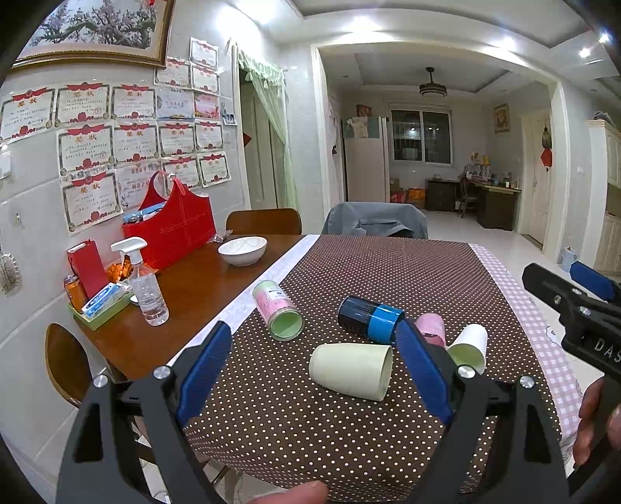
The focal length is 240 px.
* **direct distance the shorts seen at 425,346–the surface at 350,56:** shorts not found
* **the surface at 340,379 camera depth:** 0.279 m
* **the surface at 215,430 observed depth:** 0.247 m
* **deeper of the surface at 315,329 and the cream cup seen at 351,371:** the surface at 315,329
